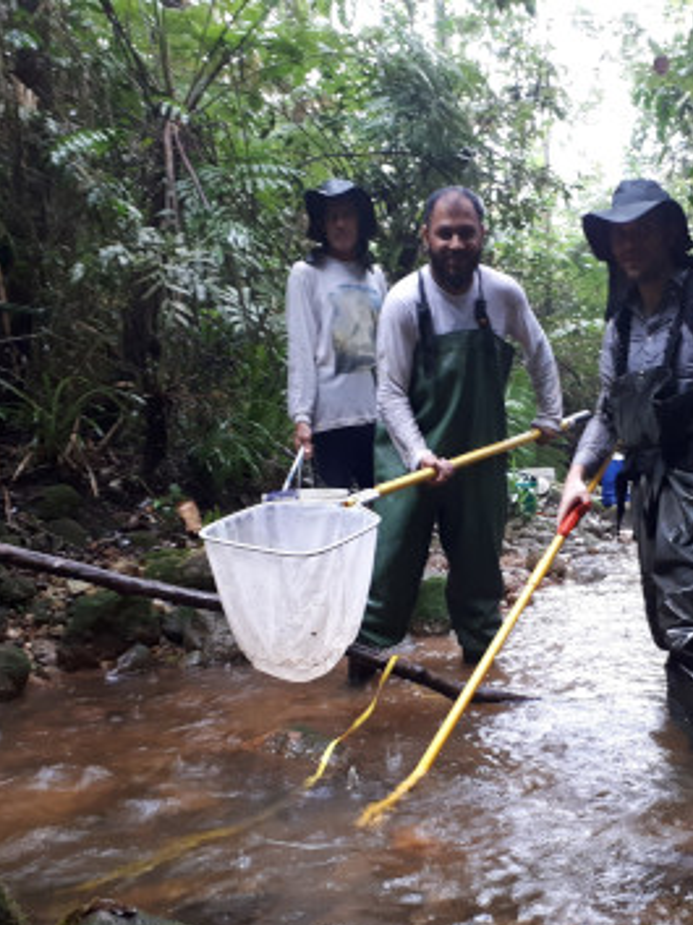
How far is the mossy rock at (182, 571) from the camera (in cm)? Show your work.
Endpoints: (141, 567), (214, 582)
Real size ≈ 37.6 cm
Size in the image = √((214 − 141)² + (582 − 567)²) = 75 px
Focal length ≈ 940 px
Depth = focal length × real size ÷ size in the image = 940 × 37.6 ÷ 75 = 471.3 cm
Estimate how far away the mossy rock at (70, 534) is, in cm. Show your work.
Endpoints: (50, 520), (87, 544)
Real size ≈ 24.3 cm
Size in the image = √((87 − 50)² + (544 − 520)²) = 44 px
Depth = focal length × real size ÷ size in the image = 940 × 24.3 ÷ 44 = 519.1 cm
